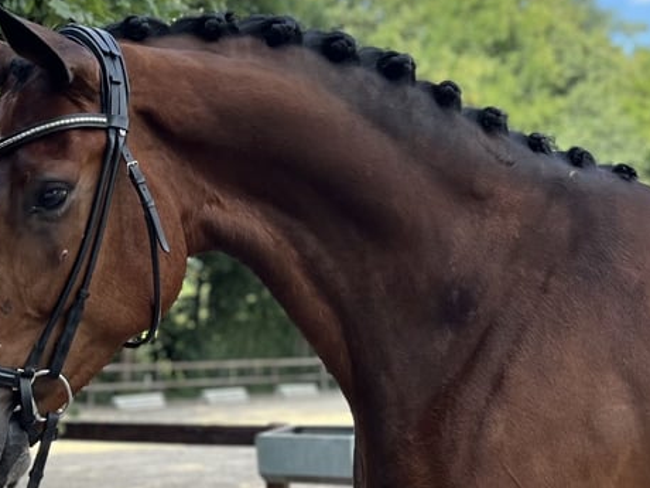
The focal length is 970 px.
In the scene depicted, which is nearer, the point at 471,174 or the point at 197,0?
the point at 471,174

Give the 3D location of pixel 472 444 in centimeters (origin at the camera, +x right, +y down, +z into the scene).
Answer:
(33, 45, 214)

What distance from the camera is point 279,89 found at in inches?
95.1

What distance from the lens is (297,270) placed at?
2.42 metres

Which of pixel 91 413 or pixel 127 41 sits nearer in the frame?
pixel 127 41

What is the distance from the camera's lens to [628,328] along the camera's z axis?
2.25 m

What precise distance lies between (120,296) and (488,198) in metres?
0.92

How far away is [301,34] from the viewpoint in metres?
2.56

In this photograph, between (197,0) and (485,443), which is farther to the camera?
(197,0)

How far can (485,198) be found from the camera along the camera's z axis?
2407mm

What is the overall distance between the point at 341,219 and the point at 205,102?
0.43 meters

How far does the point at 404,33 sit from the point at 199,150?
29526mm

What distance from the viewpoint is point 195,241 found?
2.41 meters

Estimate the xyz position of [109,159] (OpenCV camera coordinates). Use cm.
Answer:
(-48, -19, 218)

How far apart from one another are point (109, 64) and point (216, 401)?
918 inches

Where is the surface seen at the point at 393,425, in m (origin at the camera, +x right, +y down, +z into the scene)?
(0.16, 0.42, 2.25)

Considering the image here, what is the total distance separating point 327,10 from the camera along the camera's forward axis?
29577mm

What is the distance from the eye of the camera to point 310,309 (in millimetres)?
2409

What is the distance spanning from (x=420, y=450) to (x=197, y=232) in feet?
2.49

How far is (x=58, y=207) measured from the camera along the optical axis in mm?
2125

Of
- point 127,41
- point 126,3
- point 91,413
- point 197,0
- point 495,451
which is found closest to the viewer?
point 495,451

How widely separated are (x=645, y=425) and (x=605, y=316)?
0.86 feet

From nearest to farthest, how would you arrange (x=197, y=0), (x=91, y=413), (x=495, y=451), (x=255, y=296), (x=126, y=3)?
1. (x=495, y=451)
2. (x=126, y=3)
3. (x=197, y=0)
4. (x=91, y=413)
5. (x=255, y=296)
